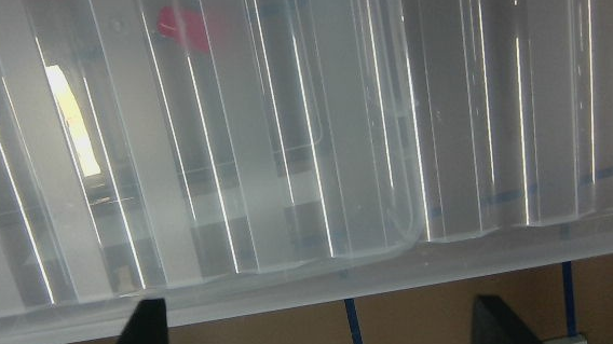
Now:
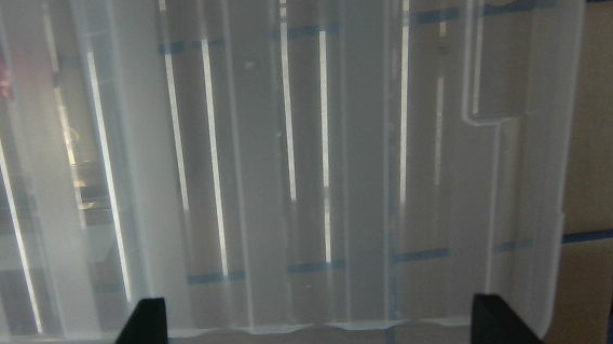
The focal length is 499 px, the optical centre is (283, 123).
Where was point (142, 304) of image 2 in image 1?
on the gripper
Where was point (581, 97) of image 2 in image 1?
out of view
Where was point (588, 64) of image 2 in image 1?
out of view
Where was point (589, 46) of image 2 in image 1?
out of view
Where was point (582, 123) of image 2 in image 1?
out of view
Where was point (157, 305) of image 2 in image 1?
on the gripper
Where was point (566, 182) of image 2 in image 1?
out of view
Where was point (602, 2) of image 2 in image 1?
out of view
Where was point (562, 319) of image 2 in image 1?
out of view
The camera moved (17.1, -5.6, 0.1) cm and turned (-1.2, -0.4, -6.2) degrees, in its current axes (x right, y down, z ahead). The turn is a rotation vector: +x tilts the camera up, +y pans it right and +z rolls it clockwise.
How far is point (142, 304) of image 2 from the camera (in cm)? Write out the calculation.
Same point in image 1: it moves with the camera, so can't triangulate
Depth by eye ≈ 14.0 cm
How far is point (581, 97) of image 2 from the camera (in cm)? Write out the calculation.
Same point in image 1: out of view, so can't triangulate
Depth by eye ≈ 46.8 cm
